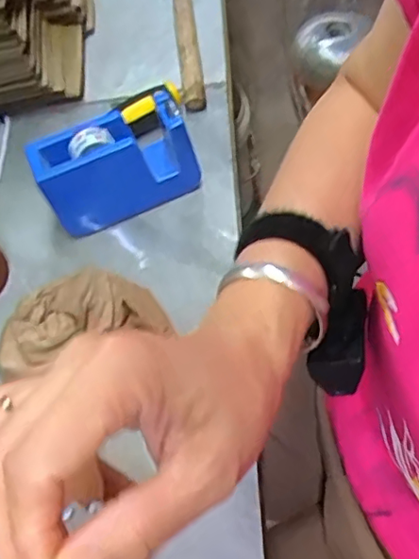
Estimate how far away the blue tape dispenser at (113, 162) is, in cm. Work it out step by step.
Opposite edges: (43, 196), (188, 133)
Actual size ≈ 13.6 cm
Apparent size = √((188 − 43)² + (196 − 133)²) = 158 px
Focal length ≈ 560 px
Depth = focal length × actual size / apparent size = 560 × 13.6 / 158 = 48.2 cm
